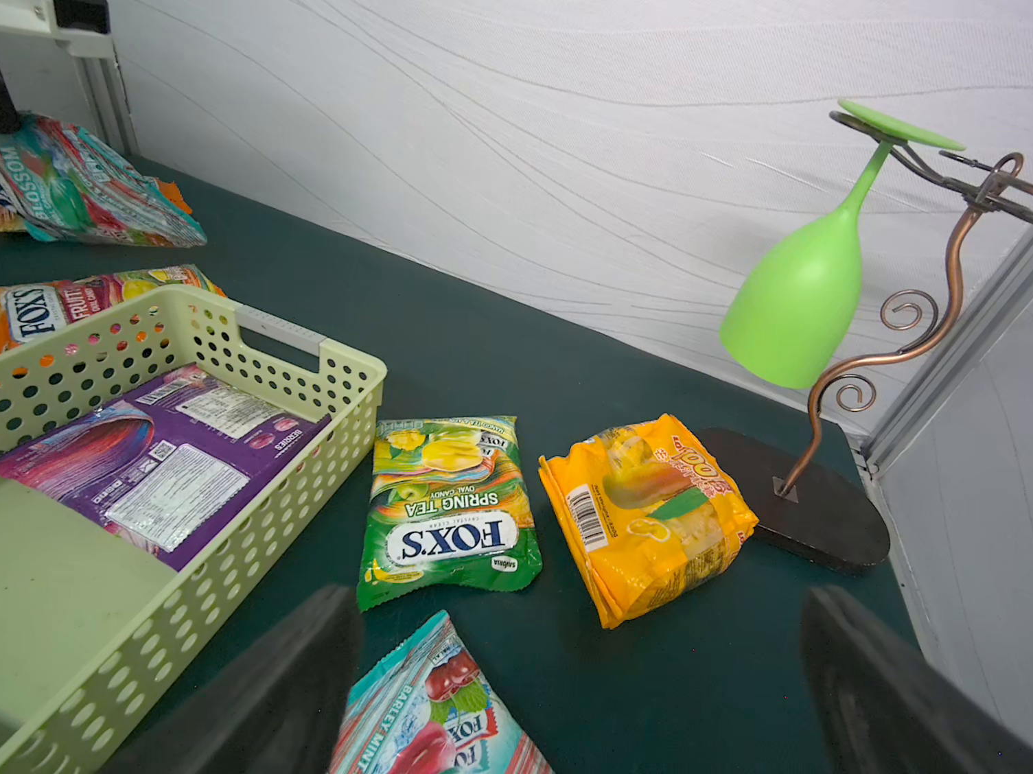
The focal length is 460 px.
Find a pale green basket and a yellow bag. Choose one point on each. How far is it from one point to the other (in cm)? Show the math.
Pale green basket: pixel (51, 626), depth: about 26.6 cm
Yellow bag: pixel (655, 518), depth: about 38.2 cm
Gap across the image: about 37.0 cm
Depth gap = 38.2 - 26.6 = 11.6 cm
Total distance = sqrt(gap across the image^2 + depth gap^2) = sqrt(37.0^2 + 11.6^2) = 38.8 cm
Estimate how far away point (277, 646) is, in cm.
7.8
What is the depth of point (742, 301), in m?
0.356
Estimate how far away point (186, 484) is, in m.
0.327
